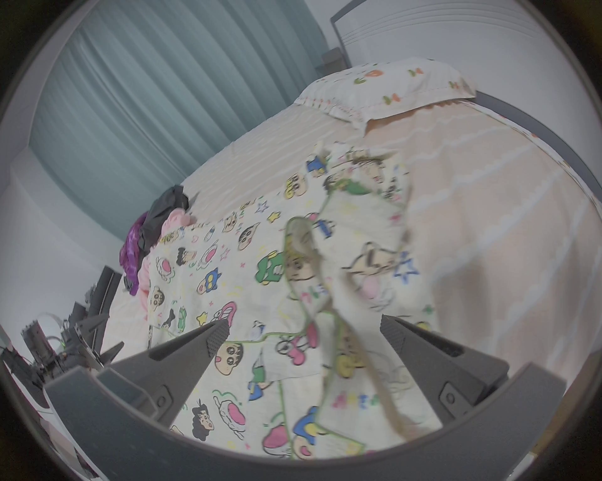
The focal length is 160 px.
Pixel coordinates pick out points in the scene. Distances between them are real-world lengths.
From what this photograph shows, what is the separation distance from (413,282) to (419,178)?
0.15 m

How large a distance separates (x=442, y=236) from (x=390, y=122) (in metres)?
0.30

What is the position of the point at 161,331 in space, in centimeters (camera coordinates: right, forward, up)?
(-27.7, 23.4, -18.0)

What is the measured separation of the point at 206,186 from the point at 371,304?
698mm

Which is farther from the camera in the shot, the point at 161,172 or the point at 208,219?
the point at 161,172

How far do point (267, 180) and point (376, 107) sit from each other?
0.925 ft

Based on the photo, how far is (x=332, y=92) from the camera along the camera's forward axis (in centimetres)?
37.0

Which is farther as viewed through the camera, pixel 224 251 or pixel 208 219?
pixel 208 219

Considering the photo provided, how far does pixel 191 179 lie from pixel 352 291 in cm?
119.0

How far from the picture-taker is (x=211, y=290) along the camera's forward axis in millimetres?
227

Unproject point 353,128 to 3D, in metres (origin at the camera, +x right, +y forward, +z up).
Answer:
(0.122, 0.314, 0.257)

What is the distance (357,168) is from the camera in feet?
0.68

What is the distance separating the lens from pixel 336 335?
11.7 centimetres

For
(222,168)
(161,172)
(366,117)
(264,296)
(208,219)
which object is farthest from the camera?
(161,172)

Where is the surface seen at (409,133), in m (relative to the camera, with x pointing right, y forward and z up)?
(0.204, 0.233, 0.200)

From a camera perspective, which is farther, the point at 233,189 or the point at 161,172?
the point at 161,172

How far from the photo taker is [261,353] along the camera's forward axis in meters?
0.14

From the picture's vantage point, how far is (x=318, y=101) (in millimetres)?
517

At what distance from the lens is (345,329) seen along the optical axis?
117mm

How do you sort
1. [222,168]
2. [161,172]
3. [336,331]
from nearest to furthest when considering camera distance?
[336,331]
[222,168]
[161,172]

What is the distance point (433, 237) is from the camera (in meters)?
0.13

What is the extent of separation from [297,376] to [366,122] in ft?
1.29

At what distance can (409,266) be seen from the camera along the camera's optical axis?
0.12m
